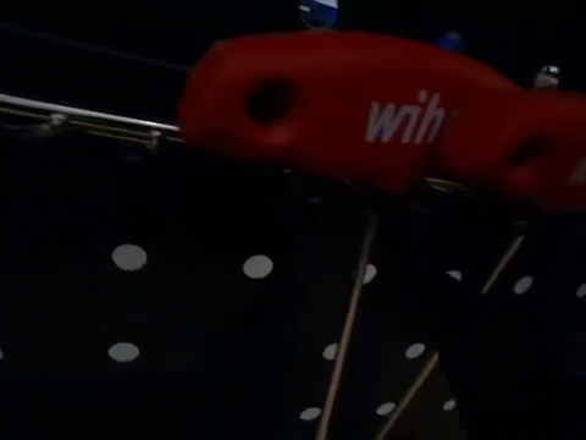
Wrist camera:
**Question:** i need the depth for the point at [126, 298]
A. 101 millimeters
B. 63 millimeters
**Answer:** A.

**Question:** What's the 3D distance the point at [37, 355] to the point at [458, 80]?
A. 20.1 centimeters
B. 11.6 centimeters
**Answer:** B.

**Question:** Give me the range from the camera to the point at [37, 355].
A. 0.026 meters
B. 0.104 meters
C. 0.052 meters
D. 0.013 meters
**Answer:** B.

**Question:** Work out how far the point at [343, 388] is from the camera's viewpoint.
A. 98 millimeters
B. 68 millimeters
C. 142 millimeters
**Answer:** C.

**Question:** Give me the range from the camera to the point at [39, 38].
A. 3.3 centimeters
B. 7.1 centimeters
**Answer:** B.

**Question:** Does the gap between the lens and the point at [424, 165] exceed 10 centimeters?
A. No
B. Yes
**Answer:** A.

